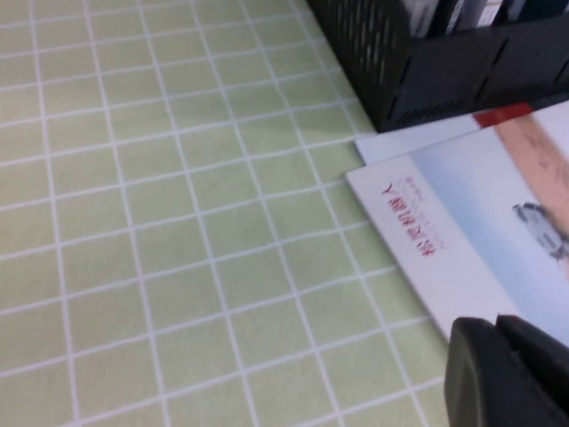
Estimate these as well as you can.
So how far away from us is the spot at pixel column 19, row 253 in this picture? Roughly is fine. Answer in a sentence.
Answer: The camera is separated from the spot at pixel column 19, row 253 by 15 in.
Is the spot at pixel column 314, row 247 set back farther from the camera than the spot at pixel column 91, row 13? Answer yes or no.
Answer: No.
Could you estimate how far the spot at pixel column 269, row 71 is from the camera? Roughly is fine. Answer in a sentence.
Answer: The distance between the lens and the spot at pixel column 269, row 71 is 20 in.
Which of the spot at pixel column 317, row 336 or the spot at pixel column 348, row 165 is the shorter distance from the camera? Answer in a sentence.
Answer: In the depth comparison of the spot at pixel column 317, row 336 and the spot at pixel column 348, row 165, the closer one is the spot at pixel column 317, row 336.
